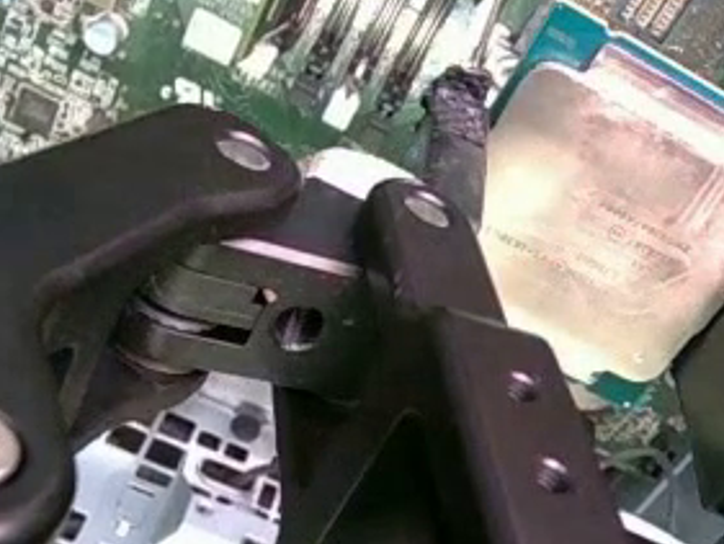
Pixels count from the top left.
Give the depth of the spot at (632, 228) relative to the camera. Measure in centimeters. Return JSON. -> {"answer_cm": 13.8}
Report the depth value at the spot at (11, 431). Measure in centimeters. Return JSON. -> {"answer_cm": 6.7}
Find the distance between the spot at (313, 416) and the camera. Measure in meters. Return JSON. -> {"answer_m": 0.110}
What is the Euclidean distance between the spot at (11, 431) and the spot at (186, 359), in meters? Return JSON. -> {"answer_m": 0.038}
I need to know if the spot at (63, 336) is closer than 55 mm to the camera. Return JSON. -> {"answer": false}
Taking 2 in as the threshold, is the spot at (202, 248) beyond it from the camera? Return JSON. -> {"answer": true}
